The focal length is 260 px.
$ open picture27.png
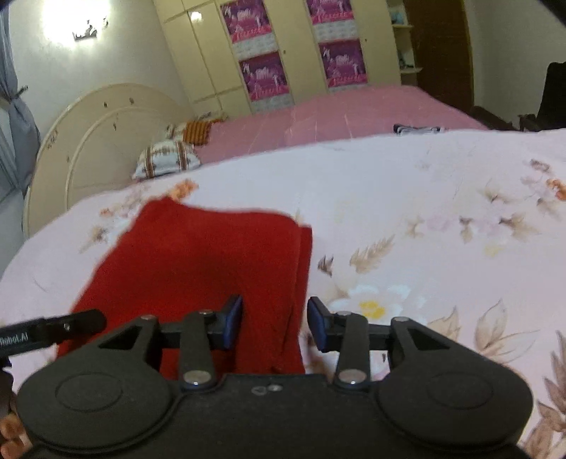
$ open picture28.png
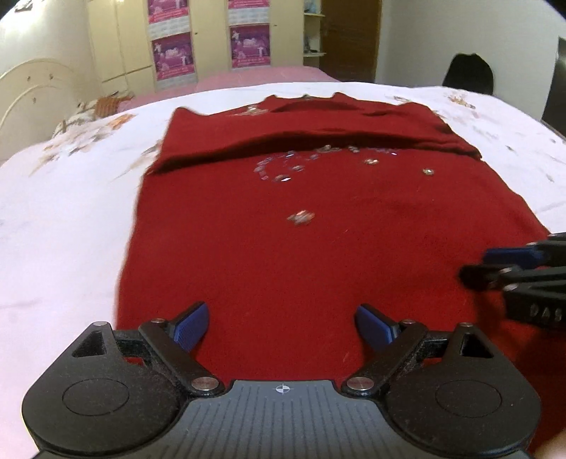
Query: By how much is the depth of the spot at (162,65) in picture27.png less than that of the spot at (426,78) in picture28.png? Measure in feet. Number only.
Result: 1.4
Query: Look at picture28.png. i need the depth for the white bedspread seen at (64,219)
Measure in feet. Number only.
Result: 0.7
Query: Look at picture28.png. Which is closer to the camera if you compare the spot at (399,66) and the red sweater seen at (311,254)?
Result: red sweater seen at (311,254)
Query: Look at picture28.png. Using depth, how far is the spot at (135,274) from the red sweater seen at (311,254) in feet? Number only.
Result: 0.4
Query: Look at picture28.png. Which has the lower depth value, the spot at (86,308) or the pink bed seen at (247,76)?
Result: spot at (86,308)
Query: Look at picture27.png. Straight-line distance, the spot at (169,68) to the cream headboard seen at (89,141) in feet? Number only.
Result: 4.3
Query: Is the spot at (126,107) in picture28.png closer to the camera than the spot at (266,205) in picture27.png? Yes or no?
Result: no
